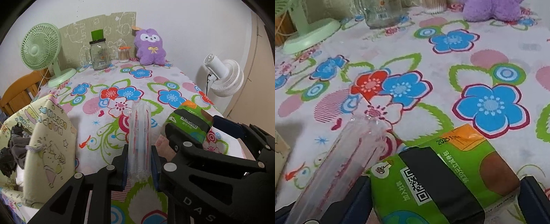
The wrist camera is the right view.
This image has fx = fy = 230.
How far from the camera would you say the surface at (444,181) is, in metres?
about 0.108 m
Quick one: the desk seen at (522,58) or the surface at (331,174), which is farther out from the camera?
the desk seen at (522,58)
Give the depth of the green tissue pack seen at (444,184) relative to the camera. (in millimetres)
about 106 mm
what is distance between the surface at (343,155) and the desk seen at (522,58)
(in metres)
about 0.270 m
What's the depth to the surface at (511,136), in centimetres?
about 19.7 cm
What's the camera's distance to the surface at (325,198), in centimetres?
about 12.2 cm
